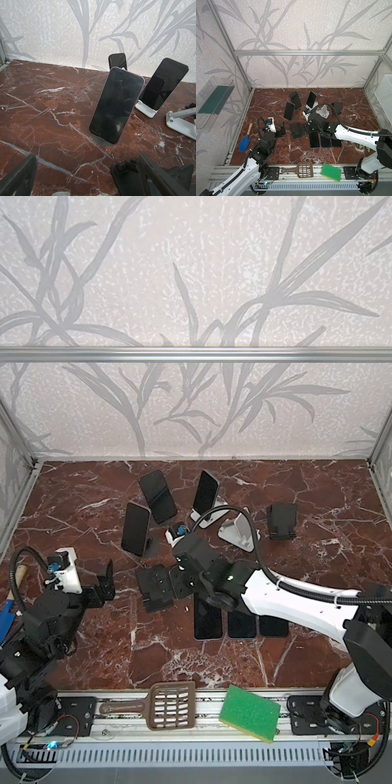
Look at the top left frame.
Operator: How far to the left or right of where the gripper is pointing is the dark phone seen at column 117, row 60?
Robot: Right by 88 millimetres.
Operator: Vertical offset of the dark phone seen at column 117, row 60 w.r.t. gripper axis, end-effector frame.
Robot: Up by 35 millimetres.
Operator: What's the sideways correction so the jaws line up with the pale-edged phone seen at column 163, row 84?
Robot: Right by 237 millimetres.
Operator: 230 millimetres forward along the gripper axis — would that still leave it short of the purple-edged phone seen at column 117, row 105?
Robot: No.
Operator: whats the distance gripper tips -> the white stand seen at column 145, row 108
Robot: About 356 millimetres.
